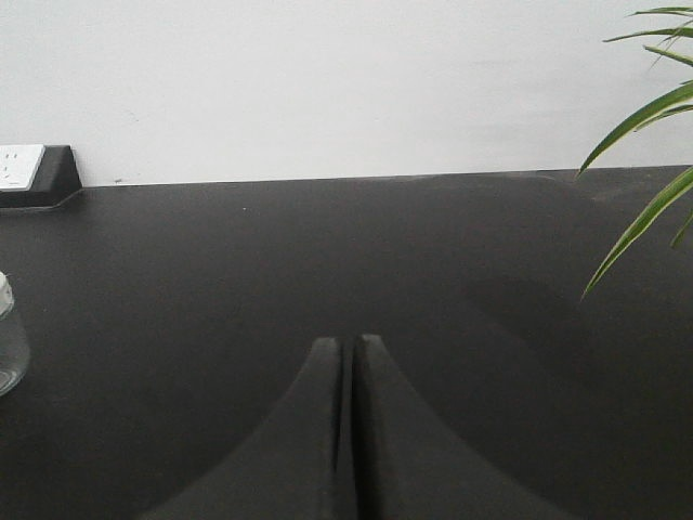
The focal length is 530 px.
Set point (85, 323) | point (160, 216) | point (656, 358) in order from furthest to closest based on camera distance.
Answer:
1. point (160, 216)
2. point (85, 323)
3. point (656, 358)

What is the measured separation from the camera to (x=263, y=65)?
78.8 cm

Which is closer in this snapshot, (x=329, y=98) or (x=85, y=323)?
(x=85, y=323)

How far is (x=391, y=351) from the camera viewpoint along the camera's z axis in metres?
0.442

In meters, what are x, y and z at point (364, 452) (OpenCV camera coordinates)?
(0.003, 0.039, 0.099)

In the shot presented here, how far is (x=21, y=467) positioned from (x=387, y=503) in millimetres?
362

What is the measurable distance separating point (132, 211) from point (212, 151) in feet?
0.538

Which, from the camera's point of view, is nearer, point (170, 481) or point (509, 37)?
point (170, 481)

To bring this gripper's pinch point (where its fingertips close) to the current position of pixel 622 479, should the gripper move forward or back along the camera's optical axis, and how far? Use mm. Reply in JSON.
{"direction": "forward", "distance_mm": 201}

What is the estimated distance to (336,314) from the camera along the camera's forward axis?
0.495 metres

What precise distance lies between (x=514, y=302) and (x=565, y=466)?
0.635ft

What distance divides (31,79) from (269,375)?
0.646 meters

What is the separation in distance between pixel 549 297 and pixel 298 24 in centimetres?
51.1

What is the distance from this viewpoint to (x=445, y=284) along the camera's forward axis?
1.779 ft

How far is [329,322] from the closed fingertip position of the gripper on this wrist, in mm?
367

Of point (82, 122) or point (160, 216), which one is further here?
point (82, 122)

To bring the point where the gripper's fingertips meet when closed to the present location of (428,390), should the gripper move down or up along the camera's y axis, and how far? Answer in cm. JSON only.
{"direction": "down", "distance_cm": 8.0}

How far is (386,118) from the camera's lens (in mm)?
828

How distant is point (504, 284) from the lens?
0.539m

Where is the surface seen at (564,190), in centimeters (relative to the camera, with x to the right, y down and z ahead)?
(31.3, -7.5, 77.9)

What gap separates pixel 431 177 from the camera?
33.34 inches

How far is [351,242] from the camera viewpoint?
0.638 meters

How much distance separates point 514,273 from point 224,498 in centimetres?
53.2

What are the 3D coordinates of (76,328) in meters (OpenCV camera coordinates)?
(-0.245, 0.078, 0.488)

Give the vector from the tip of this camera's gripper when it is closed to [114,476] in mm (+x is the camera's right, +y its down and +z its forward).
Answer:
(-145, 115, 215)

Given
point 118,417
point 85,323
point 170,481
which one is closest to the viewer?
point 170,481

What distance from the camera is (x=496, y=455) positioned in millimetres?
341
